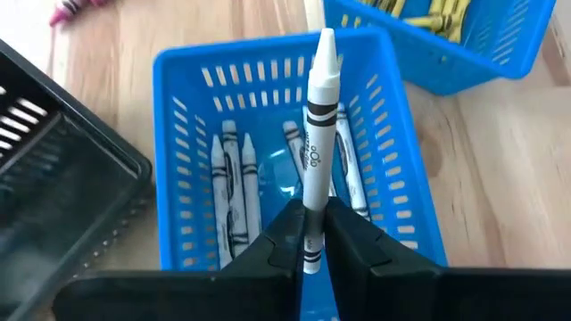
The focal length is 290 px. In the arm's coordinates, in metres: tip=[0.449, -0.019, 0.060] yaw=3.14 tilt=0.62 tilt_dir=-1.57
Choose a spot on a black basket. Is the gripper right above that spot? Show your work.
Black basket: pixel (53, 160)
Going straight down, the gripper lands at: (305, 224)
Gap right in the picture ~ -0.156 m
Gap up in the picture ~ 0.040 m
Picture right, in the arm's axes = (cos(yaw), sin(yaw)) = (cos(3.14), sin(3.14)) = (-1.000, 0.002)
Picture up, in the arm's axes = (-sin(yaw), cos(yaw)) = (-0.002, -1.000)
Move = gap right * picture right + gap up * picture up = -0.156 * (-1.000, 0.002) + 0.040 * (-0.002, -1.000) = (0.156, -0.040) m
Goal = tip + move = (0.449, -0.019) + (0.156, -0.040) = (0.605, -0.059) m
Length of the move = sqrt(0.156**2 + (-0.040)**2) = 0.161 m
Lined up (within 0.02 m)? 0.161 >= 0.02, so no
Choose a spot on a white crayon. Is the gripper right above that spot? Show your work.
White crayon: pixel (316, 134)
Going straight down, the gripper lands at: (305, 224)
Gap right in the picture ~ -0.002 m
Gap up in the picture ~ 0.018 m
Picture right, in the arm's axes = (cos(yaw), sin(yaw)) = (cos(3.14), sin(3.14)) = (-1.000, 0.002)
Picture up, in the arm's axes = (-sin(yaw), cos(yaw)) = (-0.002, -1.000)
Move = gap right * picture right + gap up * picture up = -0.002 * (-1.000, 0.002) + 0.018 * (-0.002, -1.000) = (0.002, -0.018) m
Goal = tip + move = (0.449, -0.019) + (0.002, -0.018) = (0.451, -0.037) m
Length of the move = sqrt(0.002**2 + (-0.018)**2) = 0.018 m
Lined up (within 0.02 m)? 0.018 < 0.02, so yes
